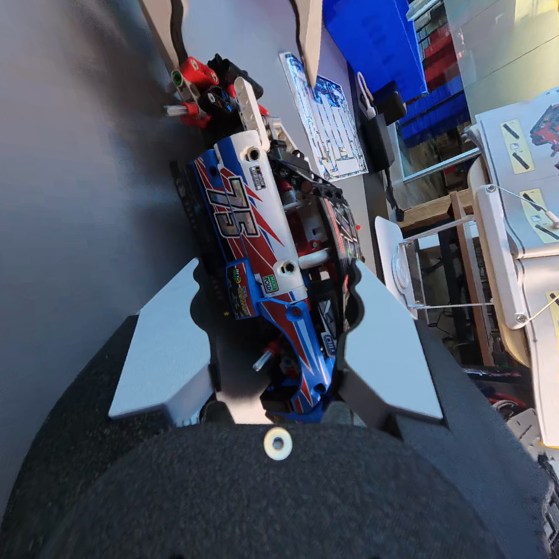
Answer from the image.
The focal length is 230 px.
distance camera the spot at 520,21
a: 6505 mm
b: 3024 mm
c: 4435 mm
b: 3024 mm
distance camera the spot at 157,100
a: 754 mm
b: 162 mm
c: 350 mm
b: 162 mm
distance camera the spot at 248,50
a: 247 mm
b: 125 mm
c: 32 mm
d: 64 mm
a: 247 mm
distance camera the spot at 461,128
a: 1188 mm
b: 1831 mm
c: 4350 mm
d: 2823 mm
c: 4350 mm
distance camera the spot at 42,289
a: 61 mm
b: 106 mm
b: 106 mm
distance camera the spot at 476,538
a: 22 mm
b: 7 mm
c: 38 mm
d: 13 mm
c: 38 mm
